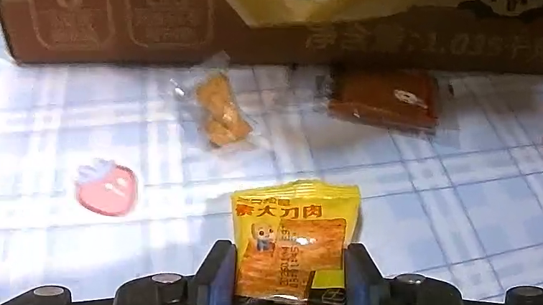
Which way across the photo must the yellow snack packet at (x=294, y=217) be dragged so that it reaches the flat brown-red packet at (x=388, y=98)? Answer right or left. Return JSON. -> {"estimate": "right"}
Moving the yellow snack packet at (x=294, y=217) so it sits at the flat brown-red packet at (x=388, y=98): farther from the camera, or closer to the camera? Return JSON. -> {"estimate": "farther"}
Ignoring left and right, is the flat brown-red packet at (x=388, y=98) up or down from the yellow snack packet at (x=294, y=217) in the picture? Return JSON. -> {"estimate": "up"}
